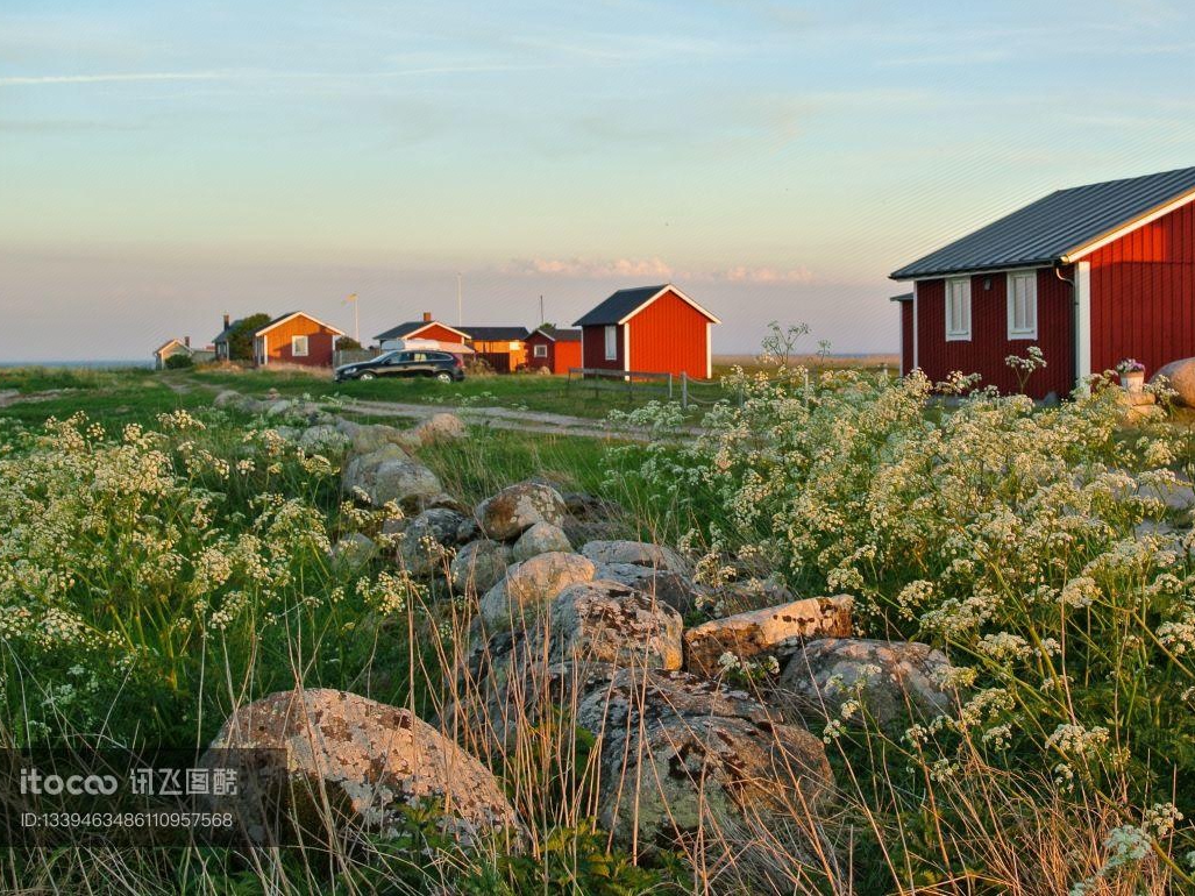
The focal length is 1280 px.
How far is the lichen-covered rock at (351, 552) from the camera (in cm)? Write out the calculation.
Edges: (329, 552), (378, 552)
True size ≈ 29.8 cm
Apparent size = 378 - 329 = 49 px
Depth = focal length * true size / apparent size = 1280 * 29.8 / 49 = 778.4 cm
